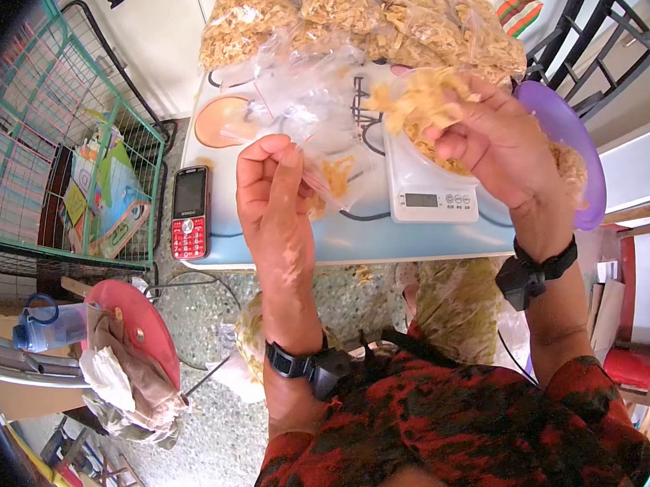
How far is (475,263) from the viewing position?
359 mm

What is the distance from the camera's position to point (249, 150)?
0.682ft

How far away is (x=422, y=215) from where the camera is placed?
0.320 meters

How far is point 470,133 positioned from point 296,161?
0.503 ft

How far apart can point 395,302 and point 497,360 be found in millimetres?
445

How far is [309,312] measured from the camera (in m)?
0.255

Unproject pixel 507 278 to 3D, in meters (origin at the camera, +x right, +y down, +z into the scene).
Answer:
(0.170, 0.034, 0.195)

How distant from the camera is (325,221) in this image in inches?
12.48

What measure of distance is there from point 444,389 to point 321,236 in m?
0.242

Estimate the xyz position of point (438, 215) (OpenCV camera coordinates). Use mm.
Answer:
(153, -38, 322)

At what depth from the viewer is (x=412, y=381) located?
27.8 cm

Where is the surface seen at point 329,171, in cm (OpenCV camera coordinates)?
(0.4, -8.1, 28.4)

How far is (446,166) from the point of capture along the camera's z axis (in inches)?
10.16

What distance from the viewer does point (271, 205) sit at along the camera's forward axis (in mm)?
198

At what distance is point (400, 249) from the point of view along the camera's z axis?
12.95 inches
